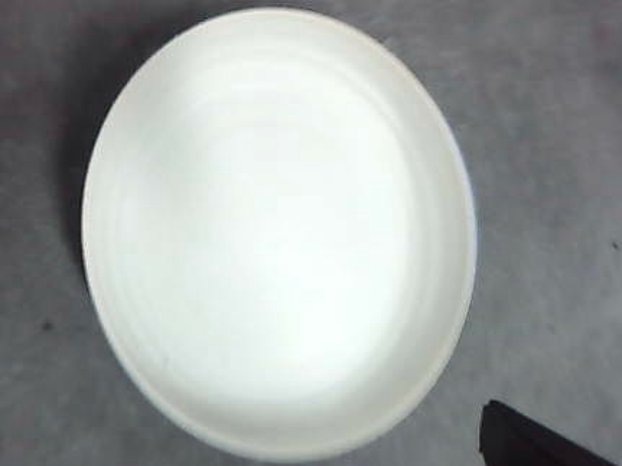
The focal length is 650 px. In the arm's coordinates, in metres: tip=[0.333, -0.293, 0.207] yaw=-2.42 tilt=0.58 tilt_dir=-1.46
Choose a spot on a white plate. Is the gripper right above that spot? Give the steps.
White plate: at (279, 230)
Where the gripper would land: (99, 373)
Gap right in the picture ≈ 0.084 m
Gap up in the picture ≈ 0.068 m
Picture right, in the arm's axes = (cos(yaw), sin(yaw)) = (cos(-2.42), sin(-2.42)) = (-0.751, -0.661)
Picture up, in the arm's axes = (-sin(yaw), cos(yaw)) = (0.661, -0.751)
Move = gap right * picture right + gap up * picture up = 0.084 * (-0.751, -0.661) + 0.068 * (0.661, -0.751) = (-0.018, -0.107) m
Target = tip + move = (0.333, -0.293) + (-0.018, -0.107) = (0.315, -0.400) m
Distance to move = sqrt((-0.018)^2 + (-0.107)^2) = 0.109 m
Lined up (within 0.02 m)? 0.109 >= 0.02, so no
